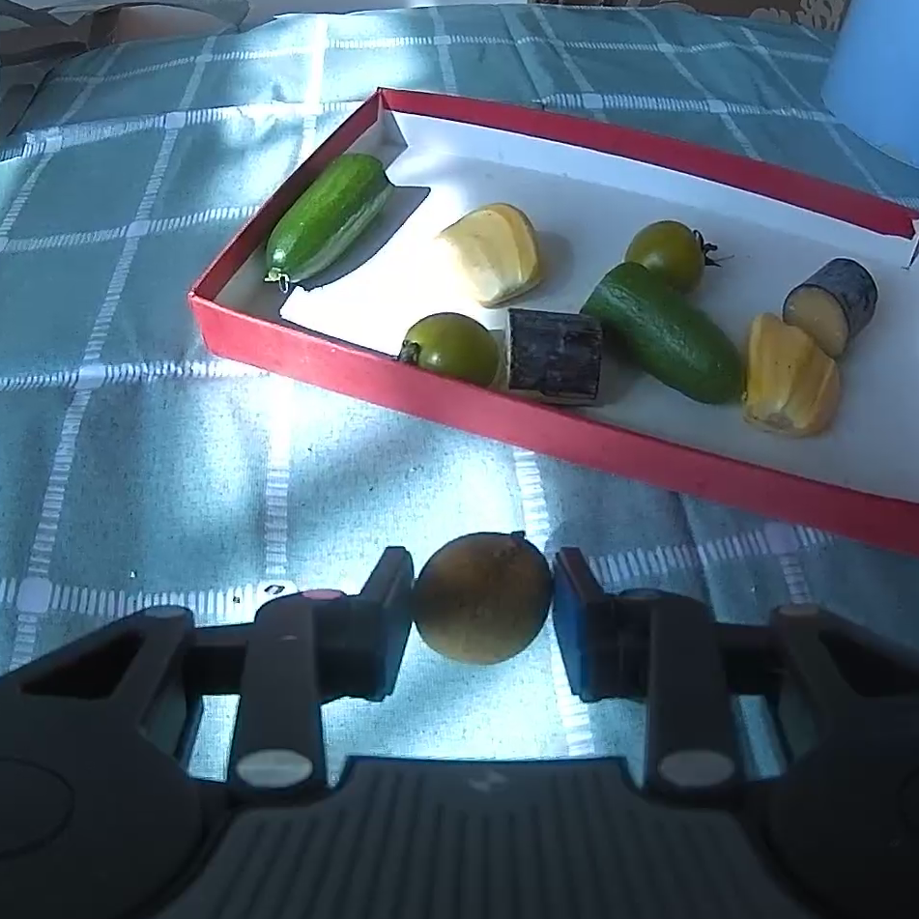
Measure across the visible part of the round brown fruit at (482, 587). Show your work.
Real size ≈ 2.8 cm
Endpoints: (482, 532), (482, 666)
Size in pixels = 666 - 532 = 134 px
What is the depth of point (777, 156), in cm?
41.4
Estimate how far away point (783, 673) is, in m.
0.081
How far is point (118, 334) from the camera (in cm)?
28.9
